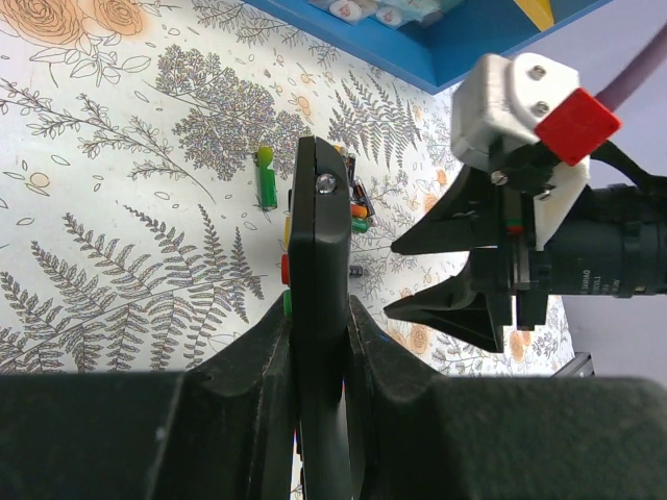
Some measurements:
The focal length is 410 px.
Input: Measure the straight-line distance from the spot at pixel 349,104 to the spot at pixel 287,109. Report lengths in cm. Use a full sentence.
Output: Going straight from the spot at pixel 349,104 to the spot at pixel 287,109 covers 8.2 cm.
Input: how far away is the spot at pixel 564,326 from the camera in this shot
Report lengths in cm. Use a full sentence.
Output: The camera sees the spot at pixel 564,326 at a depth of 67.4 cm.
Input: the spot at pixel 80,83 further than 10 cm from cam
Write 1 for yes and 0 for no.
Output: 1
